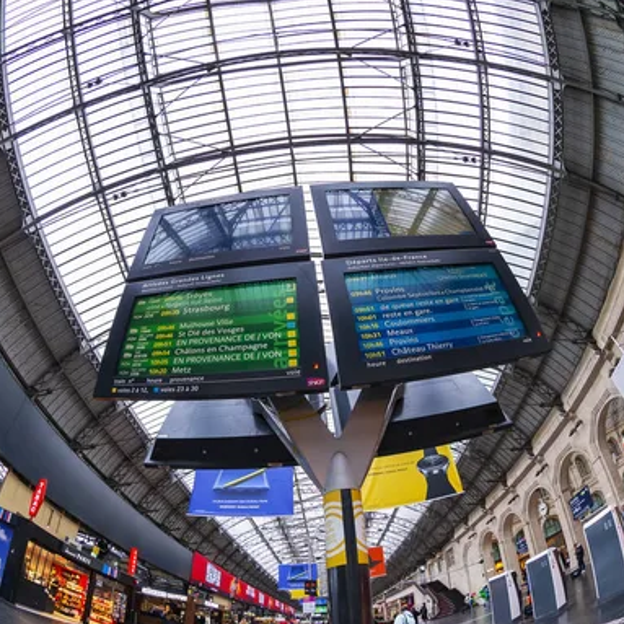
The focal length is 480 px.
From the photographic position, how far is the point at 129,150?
16.8m

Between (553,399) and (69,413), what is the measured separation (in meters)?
20.5

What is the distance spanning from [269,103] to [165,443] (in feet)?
51.8

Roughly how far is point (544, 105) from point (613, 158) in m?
2.97

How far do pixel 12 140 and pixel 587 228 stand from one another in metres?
17.9

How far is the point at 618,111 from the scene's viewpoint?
504 inches

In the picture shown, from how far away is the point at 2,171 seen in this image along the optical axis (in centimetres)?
1458

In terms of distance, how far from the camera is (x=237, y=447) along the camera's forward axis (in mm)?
4504

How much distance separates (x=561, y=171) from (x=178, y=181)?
1286cm

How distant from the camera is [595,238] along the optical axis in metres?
15.2

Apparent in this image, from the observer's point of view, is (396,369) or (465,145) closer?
(396,369)

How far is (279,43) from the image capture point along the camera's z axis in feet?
53.8

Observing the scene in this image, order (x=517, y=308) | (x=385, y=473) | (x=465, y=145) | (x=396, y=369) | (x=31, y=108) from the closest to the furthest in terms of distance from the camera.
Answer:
(x=396, y=369) < (x=517, y=308) < (x=385, y=473) < (x=31, y=108) < (x=465, y=145)

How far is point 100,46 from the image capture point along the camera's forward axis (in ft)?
48.4

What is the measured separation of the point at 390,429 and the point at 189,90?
15670 mm

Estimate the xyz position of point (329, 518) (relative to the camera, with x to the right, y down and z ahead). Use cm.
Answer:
(13, 156, 358)

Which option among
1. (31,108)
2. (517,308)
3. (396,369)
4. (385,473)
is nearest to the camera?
(396,369)

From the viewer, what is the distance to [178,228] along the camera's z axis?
5.44 meters

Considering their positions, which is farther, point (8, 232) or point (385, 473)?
point (8, 232)

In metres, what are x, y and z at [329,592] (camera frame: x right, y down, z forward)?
(0.12, 1.96, 3.32)

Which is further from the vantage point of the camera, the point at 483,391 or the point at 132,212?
the point at 132,212

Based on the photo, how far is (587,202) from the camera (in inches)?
593

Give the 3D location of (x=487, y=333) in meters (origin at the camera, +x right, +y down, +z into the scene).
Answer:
(1.47, 0.18, 4.14)
